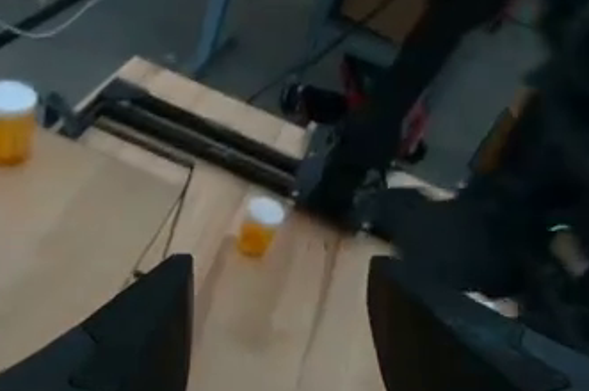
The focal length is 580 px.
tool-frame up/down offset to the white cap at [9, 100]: 42 mm down
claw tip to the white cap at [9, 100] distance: 442 mm
